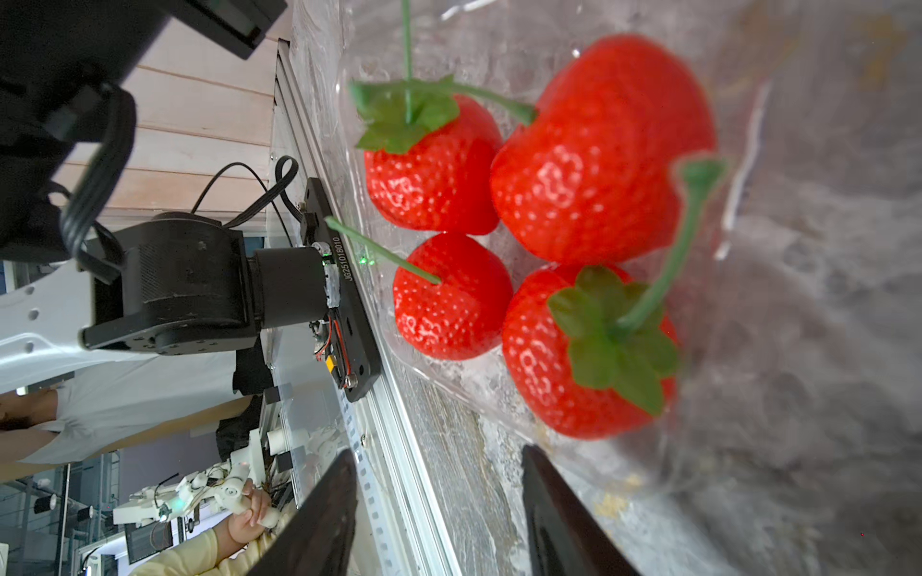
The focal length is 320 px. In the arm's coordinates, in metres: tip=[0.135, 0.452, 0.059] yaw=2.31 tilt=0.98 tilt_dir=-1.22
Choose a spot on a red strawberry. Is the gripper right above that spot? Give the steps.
Red strawberry: at (587, 205)
Where the gripper would land: (541, 418)
Error right in the picture ≈ 0.038 m
Error up in the picture ≈ 0.068 m
Picture right, in the arm's axes = (cos(yaw), sin(yaw)) = (cos(2.31), sin(2.31)) = (-0.674, 0.739)
Picture up, in the arm's axes = (-sin(yaw), cos(yaw)) = (-0.739, -0.674)
Move = error right × picture right + error up × picture up = 0.038 × (-0.674, 0.739) + 0.068 × (-0.739, -0.674) = (-0.076, -0.018) m
Goal = tip + move = (0.135, 0.452) + (-0.076, -0.018) = (0.059, 0.434) m
Length of the move = √((-0.076)² + (-0.018)²) = 0.078 m
Lined up (within 0.02 m)? 0.078 ≥ 0.02, so no
